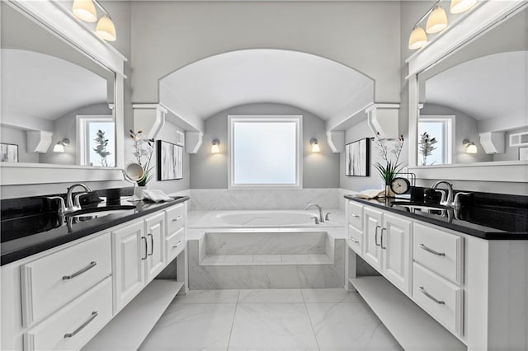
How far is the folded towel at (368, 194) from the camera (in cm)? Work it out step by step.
Edge pixels: (355, 195), (385, 192)
Physical size ≈ 26.7 cm
Size in the image = √((385 - 355)² + (195 - 192)²) = 30 px
Focal length ≈ 280 px
Depth = focal length · physical size / size in the image = 280 · 26.7 / 30 = 249.2 cm
